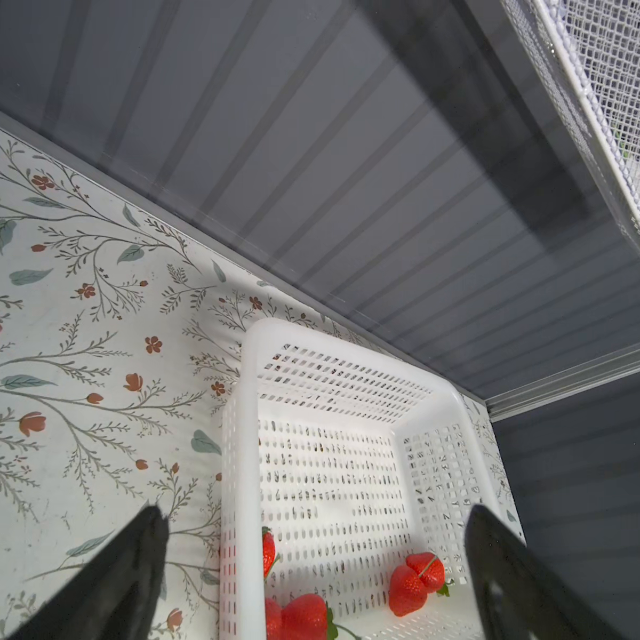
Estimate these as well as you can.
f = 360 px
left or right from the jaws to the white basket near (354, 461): right
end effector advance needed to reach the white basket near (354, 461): 0.260m
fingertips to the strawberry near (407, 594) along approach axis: 0.149m
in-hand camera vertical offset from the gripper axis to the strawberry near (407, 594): down: 0.317m
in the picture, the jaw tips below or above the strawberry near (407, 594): above
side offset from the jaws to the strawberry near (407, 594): right: 0.098m
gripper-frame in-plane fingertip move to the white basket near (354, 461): right: 0.051m and down: 0.258m
